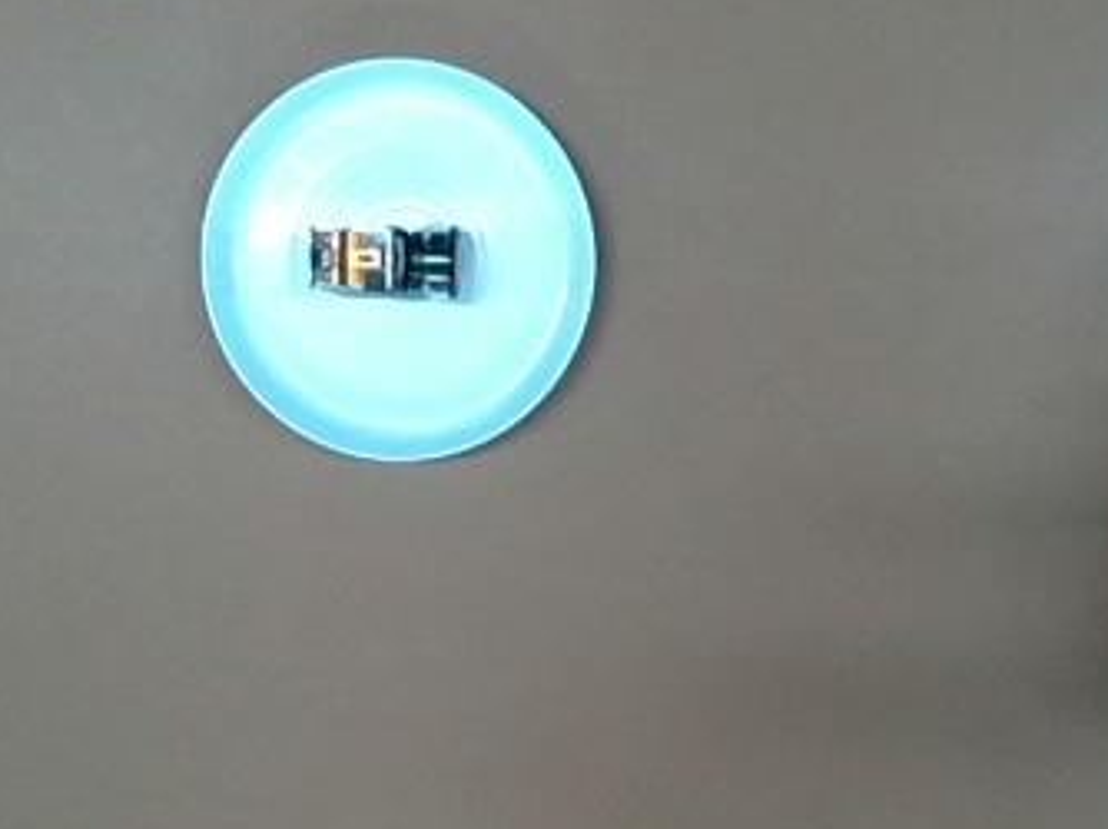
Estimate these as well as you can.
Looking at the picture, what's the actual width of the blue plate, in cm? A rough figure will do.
19 cm.
